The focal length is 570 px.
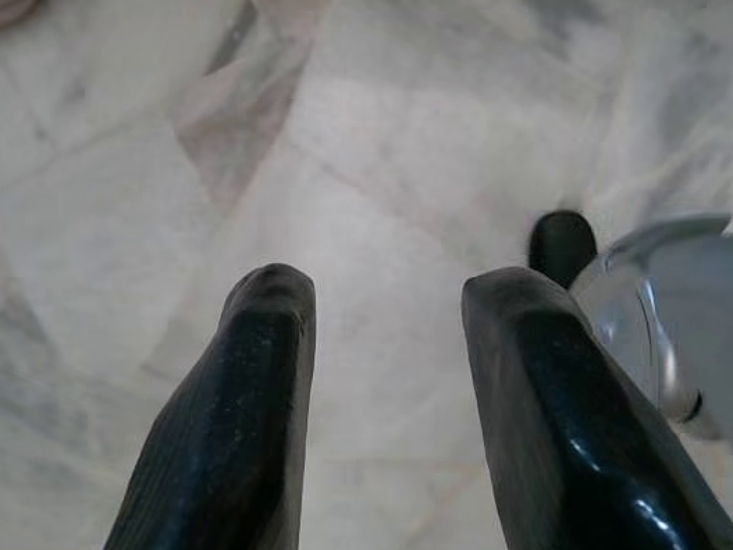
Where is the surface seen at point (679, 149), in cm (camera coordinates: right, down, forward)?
(32.2, -12.9, 58.2)

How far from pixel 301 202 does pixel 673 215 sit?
1.309 feet

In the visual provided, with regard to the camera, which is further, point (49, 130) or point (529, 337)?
point (49, 130)

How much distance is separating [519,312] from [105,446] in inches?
30.13

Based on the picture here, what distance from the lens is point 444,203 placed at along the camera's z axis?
2.032 feet

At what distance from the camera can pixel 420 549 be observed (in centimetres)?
65.8

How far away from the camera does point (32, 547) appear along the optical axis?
2.570 ft

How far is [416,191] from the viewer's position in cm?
62.3

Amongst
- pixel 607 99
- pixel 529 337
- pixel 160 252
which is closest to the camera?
pixel 529 337

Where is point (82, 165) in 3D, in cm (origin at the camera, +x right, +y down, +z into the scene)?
(-35.9, -13.9, 69.4)

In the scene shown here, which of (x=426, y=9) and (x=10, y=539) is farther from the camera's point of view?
(x=10, y=539)

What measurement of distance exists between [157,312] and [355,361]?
9.87 inches

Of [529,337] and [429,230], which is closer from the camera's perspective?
[529,337]

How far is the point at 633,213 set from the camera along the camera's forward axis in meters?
0.593

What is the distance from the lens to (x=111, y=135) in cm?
68.2

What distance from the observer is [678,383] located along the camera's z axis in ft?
0.919

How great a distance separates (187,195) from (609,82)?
0.489m

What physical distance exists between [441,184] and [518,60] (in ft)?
0.506

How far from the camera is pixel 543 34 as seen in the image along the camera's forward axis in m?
0.592

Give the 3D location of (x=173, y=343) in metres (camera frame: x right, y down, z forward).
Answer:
(-0.237, 0.083, 0.683)

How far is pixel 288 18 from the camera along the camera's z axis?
0.632 m

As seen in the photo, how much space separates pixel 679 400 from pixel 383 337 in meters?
0.384

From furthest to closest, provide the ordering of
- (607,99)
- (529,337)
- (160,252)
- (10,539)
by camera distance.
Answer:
(10,539) > (160,252) > (607,99) > (529,337)
